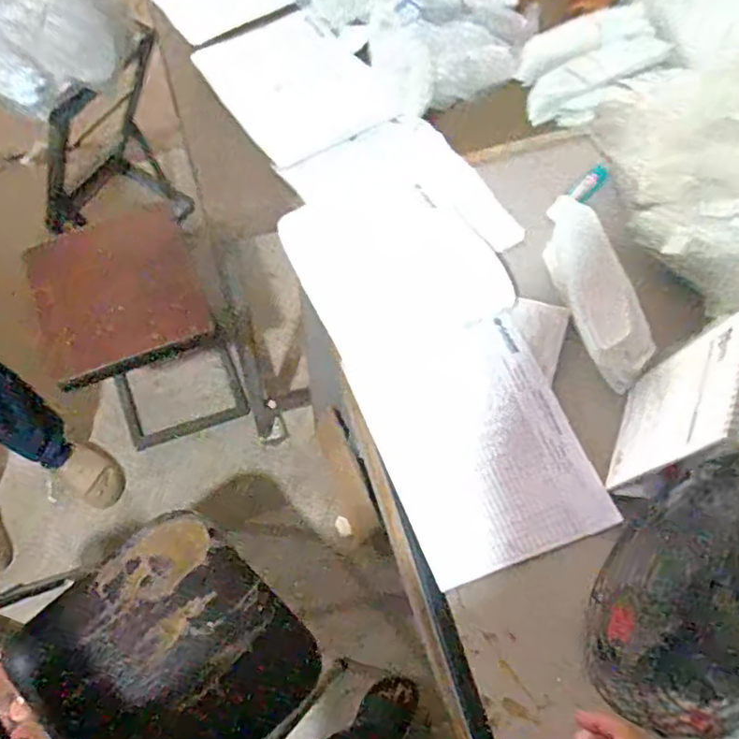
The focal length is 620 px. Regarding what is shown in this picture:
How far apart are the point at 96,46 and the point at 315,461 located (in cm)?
96.5

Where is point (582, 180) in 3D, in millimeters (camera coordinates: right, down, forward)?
(273, -235, 898)

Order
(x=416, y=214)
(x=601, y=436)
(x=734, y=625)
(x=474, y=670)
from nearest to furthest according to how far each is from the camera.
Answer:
(x=734, y=625), (x=474, y=670), (x=601, y=436), (x=416, y=214)

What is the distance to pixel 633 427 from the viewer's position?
70.9 cm

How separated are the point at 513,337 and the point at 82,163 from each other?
4.736 ft

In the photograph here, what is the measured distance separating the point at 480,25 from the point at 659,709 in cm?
91.7

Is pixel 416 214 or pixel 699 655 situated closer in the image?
pixel 699 655

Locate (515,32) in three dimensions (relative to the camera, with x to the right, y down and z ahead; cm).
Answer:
(20.5, -47.5, 103.0)

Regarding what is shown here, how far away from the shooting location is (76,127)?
1591mm

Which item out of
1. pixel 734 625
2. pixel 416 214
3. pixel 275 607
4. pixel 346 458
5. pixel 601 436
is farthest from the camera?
pixel 346 458

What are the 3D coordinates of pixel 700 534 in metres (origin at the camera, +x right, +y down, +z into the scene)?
(0.245, 0.128, 0.471)

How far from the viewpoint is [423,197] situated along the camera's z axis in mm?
888

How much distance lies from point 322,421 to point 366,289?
73.0 cm

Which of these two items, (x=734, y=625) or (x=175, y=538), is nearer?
(x=734, y=625)

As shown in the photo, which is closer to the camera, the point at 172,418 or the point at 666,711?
the point at 666,711

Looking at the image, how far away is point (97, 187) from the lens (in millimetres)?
1858

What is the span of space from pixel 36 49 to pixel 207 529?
989 mm

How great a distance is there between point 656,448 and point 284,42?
841mm

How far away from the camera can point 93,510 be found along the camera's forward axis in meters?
1.486

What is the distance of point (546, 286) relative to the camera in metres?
0.809

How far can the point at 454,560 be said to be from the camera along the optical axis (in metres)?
0.660

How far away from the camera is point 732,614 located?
42.8cm

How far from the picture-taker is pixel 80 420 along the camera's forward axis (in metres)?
1.557
